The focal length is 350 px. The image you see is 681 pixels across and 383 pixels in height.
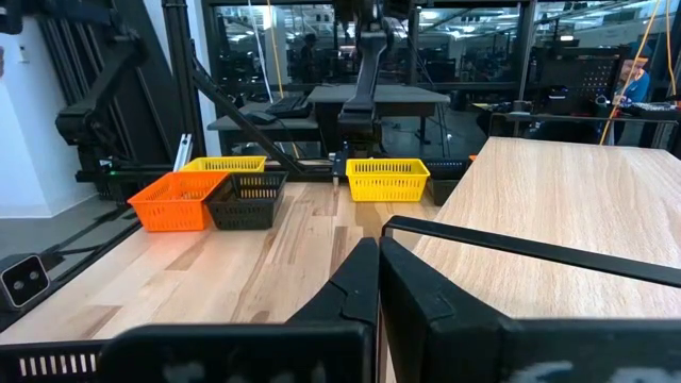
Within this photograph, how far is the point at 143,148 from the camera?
2933 mm

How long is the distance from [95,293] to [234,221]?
0.623ft

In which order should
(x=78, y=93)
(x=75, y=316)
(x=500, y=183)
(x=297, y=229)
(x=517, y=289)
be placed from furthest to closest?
(x=78, y=93)
(x=297, y=229)
(x=75, y=316)
(x=500, y=183)
(x=517, y=289)

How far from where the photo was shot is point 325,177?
76.3 centimetres

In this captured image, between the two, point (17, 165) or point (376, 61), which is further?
point (17, 165)

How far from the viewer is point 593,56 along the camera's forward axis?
2.201 m

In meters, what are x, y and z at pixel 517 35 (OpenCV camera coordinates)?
(1.714, -1.572, 3.427)

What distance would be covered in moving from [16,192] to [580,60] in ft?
13.692

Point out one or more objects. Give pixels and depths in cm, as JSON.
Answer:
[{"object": "shelf board", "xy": [576, 230], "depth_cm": 22.2}]

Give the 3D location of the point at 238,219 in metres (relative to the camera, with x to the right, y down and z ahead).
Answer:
(-0.163, 0.042, 0.519)

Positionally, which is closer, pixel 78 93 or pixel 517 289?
pixel 517 289

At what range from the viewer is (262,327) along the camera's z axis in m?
0.035

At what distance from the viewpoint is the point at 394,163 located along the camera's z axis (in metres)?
0.708

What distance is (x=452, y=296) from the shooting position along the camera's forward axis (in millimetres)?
67

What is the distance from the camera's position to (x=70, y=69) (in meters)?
2.466

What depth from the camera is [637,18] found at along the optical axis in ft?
9.243

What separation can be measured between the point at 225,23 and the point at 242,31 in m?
0.197

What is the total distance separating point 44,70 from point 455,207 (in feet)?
11.339
